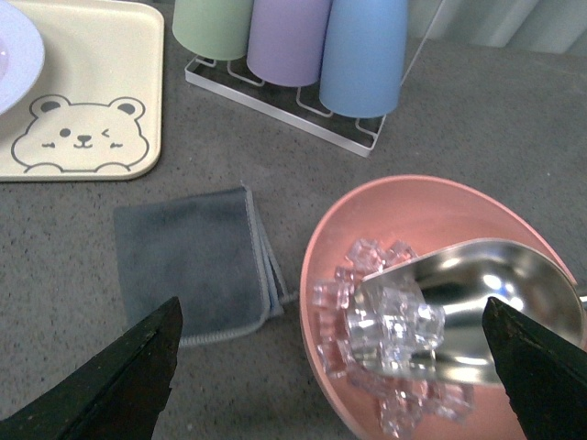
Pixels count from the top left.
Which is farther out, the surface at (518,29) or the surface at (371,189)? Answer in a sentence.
The surface at (518,29) is the more distant one.
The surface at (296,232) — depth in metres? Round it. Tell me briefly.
0.34 m from the camera.
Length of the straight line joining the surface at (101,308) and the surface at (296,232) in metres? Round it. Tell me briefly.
About 0.17 m, straight-line.
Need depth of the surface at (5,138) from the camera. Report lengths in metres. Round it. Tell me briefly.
Roughly 0.33 m.
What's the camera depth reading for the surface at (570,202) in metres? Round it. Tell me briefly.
About 0.43 m.
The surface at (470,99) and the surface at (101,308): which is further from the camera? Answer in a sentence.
That would be the surface at (470,99).
